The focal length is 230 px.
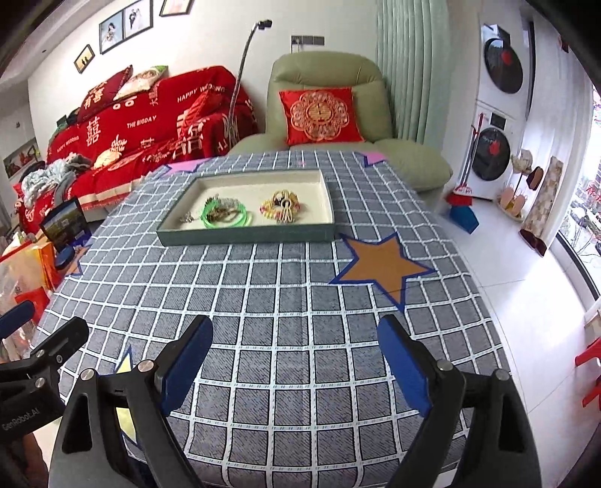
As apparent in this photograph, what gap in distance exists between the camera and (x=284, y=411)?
0.18 m

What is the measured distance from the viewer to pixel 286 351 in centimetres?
22.6

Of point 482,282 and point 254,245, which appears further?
point 482,282

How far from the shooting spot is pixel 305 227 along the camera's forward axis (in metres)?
0.33

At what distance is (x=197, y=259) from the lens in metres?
0.33

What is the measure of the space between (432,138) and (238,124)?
1.16 metres

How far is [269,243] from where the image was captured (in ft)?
1.15

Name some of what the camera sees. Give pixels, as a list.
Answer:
- green bangle (225,217)

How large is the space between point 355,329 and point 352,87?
142.2 cm

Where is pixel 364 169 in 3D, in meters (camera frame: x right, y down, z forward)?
(0.187, -0.233, 0.567)

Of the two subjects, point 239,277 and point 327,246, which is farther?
point 327,246

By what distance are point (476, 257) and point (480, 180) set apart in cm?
85.9

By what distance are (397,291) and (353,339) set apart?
93mm

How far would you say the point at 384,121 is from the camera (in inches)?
45.60

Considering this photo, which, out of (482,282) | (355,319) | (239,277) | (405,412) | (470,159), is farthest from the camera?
(470,159)

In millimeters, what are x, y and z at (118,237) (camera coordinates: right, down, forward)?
(-374, -41, 388)

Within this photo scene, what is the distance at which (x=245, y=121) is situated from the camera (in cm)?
138.9

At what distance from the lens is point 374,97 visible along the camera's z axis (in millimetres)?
1101
